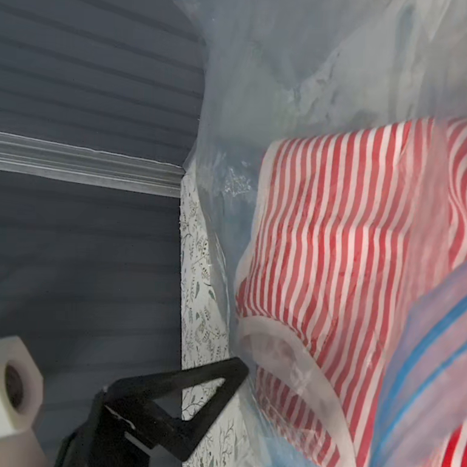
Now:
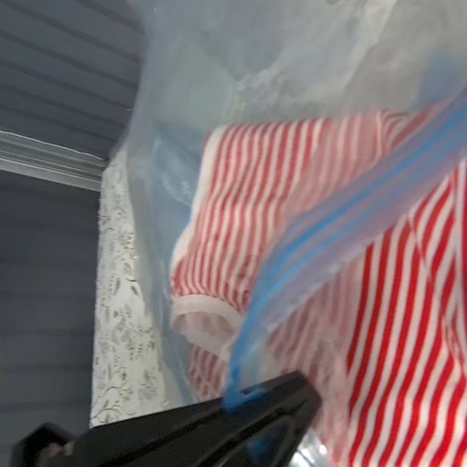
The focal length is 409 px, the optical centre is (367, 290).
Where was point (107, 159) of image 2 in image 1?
[184, 167]
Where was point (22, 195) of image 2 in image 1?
[117, 208]
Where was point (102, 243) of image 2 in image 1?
[184, 248]
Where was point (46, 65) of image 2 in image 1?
[125, 88]
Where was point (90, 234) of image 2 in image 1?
[175, 239]
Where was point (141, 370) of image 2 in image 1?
hidden
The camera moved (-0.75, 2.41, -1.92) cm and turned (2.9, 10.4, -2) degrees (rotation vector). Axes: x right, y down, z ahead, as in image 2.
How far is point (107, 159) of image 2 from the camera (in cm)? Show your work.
Match in image 1: (184, 167)
Lens distortion: small, but non-square pixels can throw off triangulation
Estimated depth ≈ 76.7 cm
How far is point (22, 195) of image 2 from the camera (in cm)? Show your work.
Match in image 1: (117, 208)
Lens distortion: small, but non-square pixels can throw off triangulation
Estimated depth ≈ 70.2 cm
